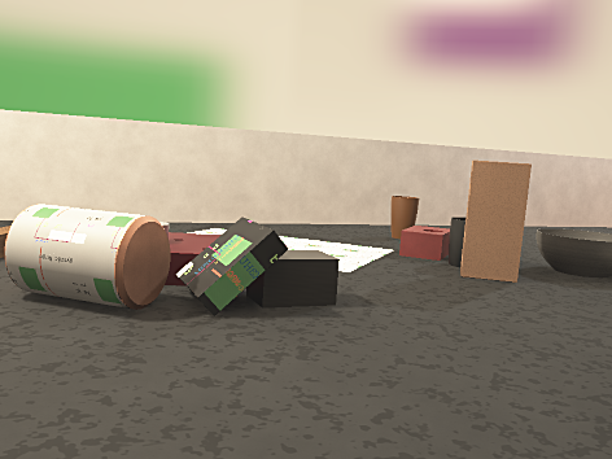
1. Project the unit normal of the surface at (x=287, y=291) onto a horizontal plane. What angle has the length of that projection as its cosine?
approx. 0 degrees
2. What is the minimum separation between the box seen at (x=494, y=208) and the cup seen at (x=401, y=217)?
approx. 263 mm
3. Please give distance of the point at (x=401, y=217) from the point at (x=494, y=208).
approx. 317 mm
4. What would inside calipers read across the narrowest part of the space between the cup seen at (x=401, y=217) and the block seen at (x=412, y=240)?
approx. 91 mm
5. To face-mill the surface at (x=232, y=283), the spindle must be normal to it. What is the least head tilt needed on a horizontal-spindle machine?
approx. 0 degrees
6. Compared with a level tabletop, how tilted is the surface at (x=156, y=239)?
approx. 90 degrees
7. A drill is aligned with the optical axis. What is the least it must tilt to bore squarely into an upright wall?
approx. 7 degrees
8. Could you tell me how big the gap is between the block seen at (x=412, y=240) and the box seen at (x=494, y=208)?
approx. 71 mm
